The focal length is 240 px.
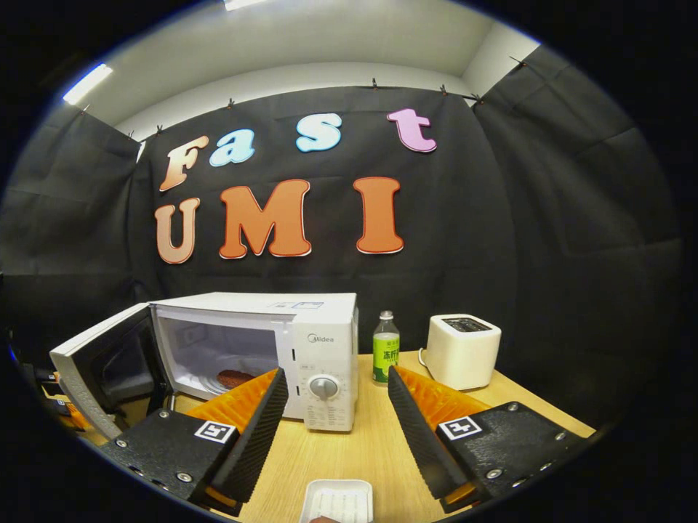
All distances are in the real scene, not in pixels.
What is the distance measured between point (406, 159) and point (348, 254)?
44.2 cm

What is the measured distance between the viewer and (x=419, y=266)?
708 mm

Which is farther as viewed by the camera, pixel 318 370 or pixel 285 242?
pixel 285 242

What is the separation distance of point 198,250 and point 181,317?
1.697 ft

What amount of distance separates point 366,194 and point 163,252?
2.715 ft

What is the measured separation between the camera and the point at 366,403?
384 mm

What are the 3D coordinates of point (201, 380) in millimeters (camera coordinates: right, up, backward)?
(-312, -290, -351)

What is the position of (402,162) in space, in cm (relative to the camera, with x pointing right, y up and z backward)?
(19.3, 39.6, -72.8)

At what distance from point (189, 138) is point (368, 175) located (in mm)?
869

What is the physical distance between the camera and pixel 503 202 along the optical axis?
70.3 cm

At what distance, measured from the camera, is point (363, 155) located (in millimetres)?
732

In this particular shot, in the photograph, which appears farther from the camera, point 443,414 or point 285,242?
point 285,242

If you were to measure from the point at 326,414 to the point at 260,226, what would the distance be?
0.66 metres

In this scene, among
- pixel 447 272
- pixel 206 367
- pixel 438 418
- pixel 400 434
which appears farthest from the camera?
pixel 447 272

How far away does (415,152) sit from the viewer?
0.73 metres

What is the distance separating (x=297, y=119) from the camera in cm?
75.1

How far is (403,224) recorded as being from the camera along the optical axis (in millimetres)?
716

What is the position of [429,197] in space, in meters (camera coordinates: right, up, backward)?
(0.274, 0.244, -0.719)

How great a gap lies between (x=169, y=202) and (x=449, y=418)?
3.635ft

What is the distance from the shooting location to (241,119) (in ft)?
2.46

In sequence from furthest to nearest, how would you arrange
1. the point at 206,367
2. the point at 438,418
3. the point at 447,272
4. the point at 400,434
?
1. the point at 447,272
2. the point at 206,367
3. the point at 400,434
4. the point at 438,418

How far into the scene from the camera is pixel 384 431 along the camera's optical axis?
28.2 centimetres
